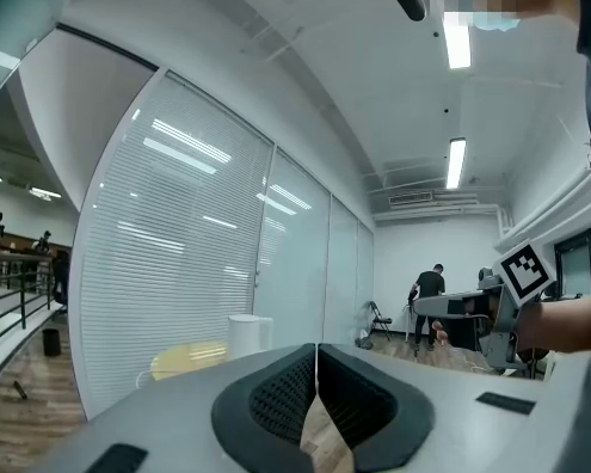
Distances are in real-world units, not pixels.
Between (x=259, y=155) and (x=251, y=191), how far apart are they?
0.371 meters

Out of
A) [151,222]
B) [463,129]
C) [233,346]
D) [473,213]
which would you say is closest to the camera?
[233,346]

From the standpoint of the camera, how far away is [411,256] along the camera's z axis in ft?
11.821

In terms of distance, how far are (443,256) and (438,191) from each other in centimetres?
142.3

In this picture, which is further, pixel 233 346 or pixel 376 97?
pixel 376 97

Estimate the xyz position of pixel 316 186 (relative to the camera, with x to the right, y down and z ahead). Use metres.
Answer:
(0.267, -0.637, 2.263)

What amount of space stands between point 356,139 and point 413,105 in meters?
1.095

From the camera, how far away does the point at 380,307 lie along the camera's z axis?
366.1cm

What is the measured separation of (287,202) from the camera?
178.9 centimetres

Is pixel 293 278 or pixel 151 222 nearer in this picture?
pixel 151 222

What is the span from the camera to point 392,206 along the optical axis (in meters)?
3.600

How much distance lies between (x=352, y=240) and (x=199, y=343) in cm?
271.0

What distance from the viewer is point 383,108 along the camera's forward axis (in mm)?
2057

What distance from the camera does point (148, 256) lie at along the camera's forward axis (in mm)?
852

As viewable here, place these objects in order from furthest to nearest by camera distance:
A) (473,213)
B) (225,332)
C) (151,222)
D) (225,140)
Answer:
(473,213)
(225,140)
(225,332)
(151,222)

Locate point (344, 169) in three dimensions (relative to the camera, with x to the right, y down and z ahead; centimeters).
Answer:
(82.1, -117.7, 295.8)

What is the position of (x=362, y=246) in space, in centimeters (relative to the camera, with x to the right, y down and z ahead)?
(133.5, 19.1, 343.6)

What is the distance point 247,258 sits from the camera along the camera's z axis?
137.1 centimetres

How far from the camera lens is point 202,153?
1.158 meters

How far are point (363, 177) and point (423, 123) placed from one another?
5.502 ft

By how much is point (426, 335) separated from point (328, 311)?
2.526m

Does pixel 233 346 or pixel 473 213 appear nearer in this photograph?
pixel 233 346

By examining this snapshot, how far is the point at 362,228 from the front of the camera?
3512 mm
